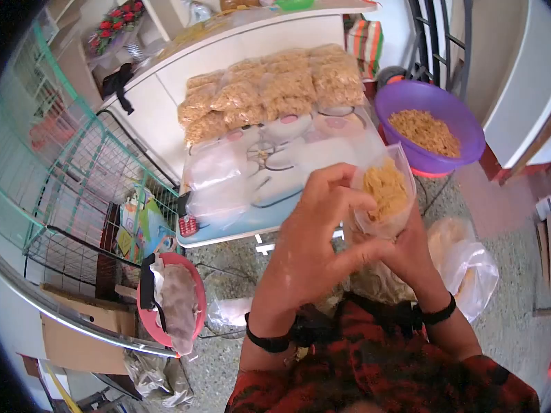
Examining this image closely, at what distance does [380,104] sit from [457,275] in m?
0.539

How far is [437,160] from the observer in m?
0.446

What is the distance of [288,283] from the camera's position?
179 mm

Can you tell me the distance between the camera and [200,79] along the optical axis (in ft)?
2.190

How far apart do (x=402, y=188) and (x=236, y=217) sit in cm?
37.2

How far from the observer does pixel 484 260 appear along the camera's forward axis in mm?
384

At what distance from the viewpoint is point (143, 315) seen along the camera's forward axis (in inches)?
22.08

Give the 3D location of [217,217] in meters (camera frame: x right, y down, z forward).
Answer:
(-0.138, 0.027, 0.495)

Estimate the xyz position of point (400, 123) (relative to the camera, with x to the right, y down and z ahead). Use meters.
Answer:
(0.415, -0.285, 0.585)

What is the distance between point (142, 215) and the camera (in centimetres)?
124.0

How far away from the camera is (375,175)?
21.2 cm

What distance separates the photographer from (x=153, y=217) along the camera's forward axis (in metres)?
1.158

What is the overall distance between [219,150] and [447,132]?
2.392ft

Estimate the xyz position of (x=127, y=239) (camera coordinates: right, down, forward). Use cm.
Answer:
(-119.5, 25.7, 138.4)

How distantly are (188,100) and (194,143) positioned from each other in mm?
150

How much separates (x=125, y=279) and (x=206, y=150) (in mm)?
966

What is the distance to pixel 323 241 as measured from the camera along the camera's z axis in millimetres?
172
